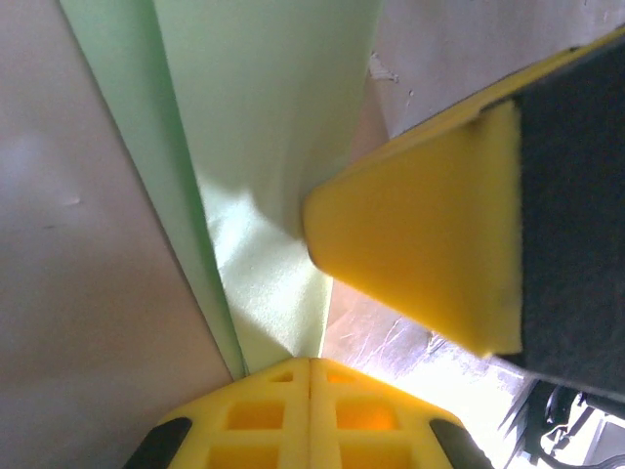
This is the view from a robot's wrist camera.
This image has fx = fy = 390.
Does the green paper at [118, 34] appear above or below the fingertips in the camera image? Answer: above
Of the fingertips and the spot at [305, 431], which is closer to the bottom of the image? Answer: the spot at [305, 431]
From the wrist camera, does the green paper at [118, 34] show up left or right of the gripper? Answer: left
